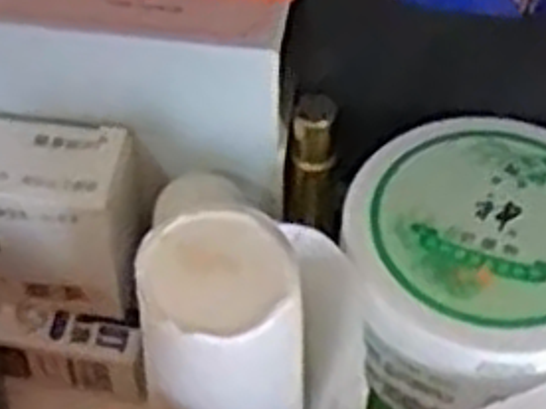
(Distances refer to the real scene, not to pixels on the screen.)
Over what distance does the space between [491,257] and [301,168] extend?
82 mm

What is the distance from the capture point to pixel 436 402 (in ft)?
1.38

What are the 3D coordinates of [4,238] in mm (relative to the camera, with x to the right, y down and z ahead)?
(-97, 12, 452)

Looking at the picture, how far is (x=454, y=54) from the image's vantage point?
16.81 inches

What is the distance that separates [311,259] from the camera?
0.41 meters

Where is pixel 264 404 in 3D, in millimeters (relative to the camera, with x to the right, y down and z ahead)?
(-3, 63, 403)

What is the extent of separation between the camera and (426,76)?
1.427 feet

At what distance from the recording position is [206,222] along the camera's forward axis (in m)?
0.39

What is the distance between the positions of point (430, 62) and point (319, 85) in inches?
1.53

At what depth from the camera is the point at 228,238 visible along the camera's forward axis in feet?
1.26

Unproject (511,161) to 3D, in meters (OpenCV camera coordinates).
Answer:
(0.080, -0.015, 0.430)

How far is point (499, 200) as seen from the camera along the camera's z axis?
16.53 inches

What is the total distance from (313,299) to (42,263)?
0.11 metres

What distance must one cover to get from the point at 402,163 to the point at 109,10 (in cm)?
11.2

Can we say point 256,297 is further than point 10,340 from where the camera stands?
No

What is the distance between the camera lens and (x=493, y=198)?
420mm

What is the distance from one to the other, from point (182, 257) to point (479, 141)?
118 millimetres

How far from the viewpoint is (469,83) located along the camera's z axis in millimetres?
434
